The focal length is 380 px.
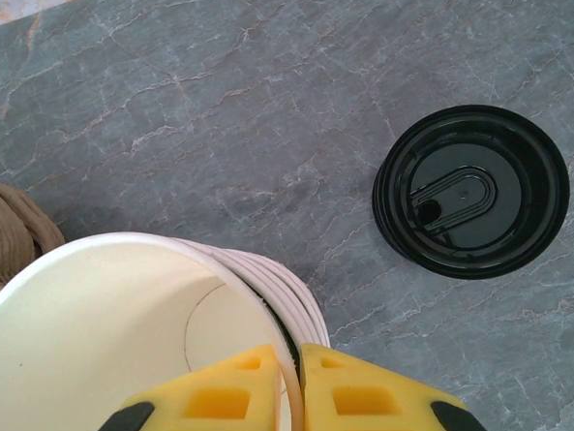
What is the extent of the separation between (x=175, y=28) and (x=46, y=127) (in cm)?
14.2

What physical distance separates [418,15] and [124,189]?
268 millimetres

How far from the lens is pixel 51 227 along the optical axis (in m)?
0.26

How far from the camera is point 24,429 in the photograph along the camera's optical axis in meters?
0.10

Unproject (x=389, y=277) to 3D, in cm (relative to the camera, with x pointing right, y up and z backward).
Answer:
(7.2, -4.3, -26.3)

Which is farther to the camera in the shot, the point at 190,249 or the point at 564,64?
the point at 564,64

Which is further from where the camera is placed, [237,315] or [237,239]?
[237,239]

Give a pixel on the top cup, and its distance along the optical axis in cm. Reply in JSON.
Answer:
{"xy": [93, 356], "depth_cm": 12.6}

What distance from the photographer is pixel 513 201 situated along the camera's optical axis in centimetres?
20.2

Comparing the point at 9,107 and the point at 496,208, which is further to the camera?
the point at 9,107

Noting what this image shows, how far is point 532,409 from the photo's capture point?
0.24m

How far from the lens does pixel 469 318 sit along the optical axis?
250 mm

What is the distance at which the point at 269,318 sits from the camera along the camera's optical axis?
0.09m

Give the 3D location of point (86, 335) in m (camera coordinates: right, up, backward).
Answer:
(-0.065, -0.039, -0.122)

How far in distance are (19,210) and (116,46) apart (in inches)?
6.57

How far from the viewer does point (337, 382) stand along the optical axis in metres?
0.07

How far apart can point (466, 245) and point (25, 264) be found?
0.26 m

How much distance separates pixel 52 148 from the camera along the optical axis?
326 mm
